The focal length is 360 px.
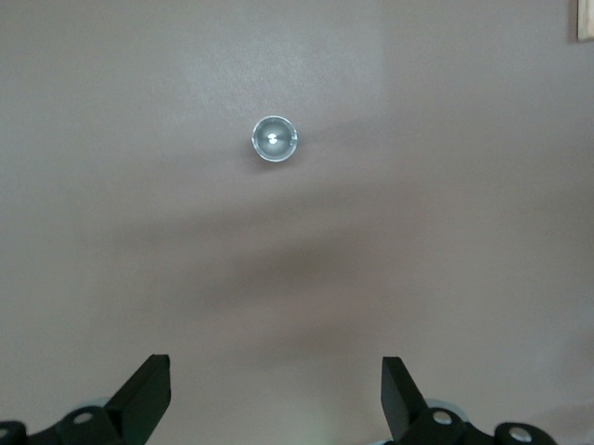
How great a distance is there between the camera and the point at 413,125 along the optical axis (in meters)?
0.504

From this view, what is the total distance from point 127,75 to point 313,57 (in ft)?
0.775

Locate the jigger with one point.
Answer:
(275,140)

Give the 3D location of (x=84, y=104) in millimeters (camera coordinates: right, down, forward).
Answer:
(-272, -154, 450)

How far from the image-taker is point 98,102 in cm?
45.1

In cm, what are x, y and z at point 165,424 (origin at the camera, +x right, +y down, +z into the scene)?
(-22.0, 32.4, 58.3)

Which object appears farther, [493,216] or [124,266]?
[493,216]

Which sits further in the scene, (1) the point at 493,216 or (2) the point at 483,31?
(1) the point at 493,216

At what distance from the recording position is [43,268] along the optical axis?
0.496 metres

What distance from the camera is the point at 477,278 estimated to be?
1.899 feet

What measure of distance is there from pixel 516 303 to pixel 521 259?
0.080m

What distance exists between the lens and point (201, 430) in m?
0.594

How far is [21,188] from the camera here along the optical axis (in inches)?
18.37

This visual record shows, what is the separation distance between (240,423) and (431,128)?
557mm

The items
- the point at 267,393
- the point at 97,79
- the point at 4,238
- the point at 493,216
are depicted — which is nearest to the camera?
the point at 97,79

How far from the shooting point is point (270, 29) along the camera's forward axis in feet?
1.482

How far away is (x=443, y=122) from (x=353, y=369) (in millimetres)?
412

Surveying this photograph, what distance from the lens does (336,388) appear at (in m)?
0.603
